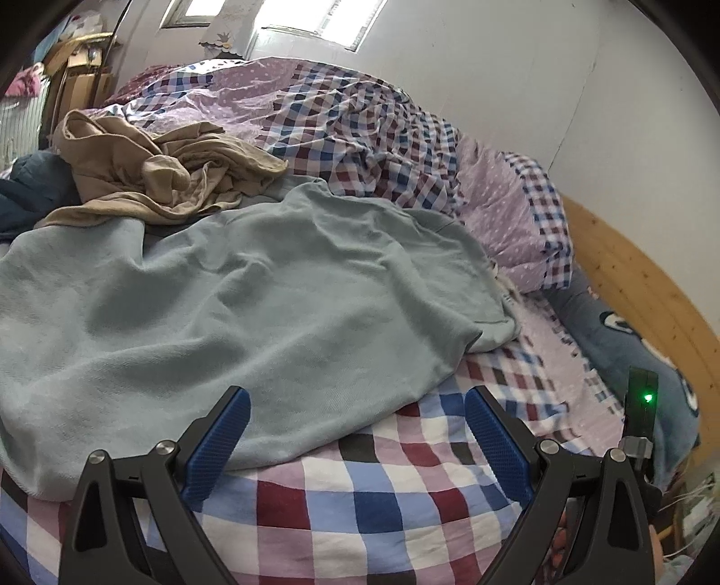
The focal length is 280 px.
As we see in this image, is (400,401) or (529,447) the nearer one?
(529,447)

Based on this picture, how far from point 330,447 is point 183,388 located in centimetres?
9.2

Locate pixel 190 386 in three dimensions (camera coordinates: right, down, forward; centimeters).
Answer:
(-9.5, 4.4, 13.6)

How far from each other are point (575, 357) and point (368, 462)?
0.623m

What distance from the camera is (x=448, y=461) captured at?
16.7 cm

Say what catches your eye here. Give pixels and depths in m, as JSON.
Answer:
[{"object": "checked bedspread", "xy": [360, 503], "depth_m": 0.113}]

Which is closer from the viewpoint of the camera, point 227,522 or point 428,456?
point 227,522

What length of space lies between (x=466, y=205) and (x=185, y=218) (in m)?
0.663

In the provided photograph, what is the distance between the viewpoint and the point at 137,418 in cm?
10.1

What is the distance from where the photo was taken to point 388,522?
10.6cm

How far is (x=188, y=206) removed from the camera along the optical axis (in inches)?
10.02

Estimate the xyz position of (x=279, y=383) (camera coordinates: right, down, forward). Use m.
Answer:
(-0.046, 0.044, 0.161)

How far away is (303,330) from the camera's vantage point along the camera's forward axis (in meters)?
0.207

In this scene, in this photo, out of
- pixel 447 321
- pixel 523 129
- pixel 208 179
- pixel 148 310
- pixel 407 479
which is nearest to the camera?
pixel 407 479

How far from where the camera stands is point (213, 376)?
0.488 feet

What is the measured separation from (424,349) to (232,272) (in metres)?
0.184

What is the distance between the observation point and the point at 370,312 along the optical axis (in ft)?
0.851

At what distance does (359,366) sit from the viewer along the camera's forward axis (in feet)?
0.695
